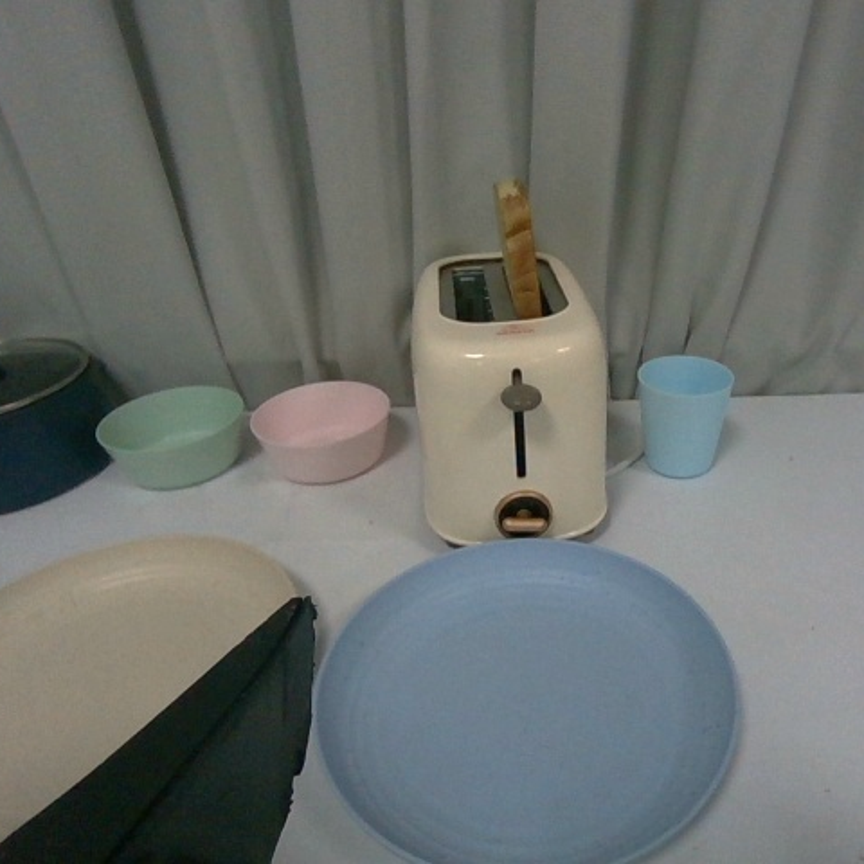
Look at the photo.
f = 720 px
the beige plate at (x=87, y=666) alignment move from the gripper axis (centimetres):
left by 27, then down by 26
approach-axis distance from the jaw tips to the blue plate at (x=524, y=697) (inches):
8
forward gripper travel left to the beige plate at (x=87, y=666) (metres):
0.23
